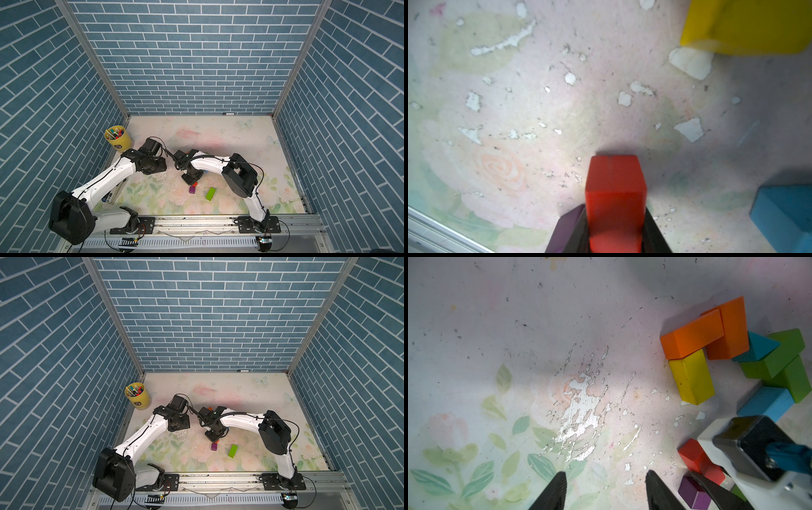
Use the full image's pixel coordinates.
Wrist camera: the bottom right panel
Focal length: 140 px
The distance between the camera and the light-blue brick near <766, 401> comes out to 20 centimetres.
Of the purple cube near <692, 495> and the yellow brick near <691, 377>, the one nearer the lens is the yellow brick.
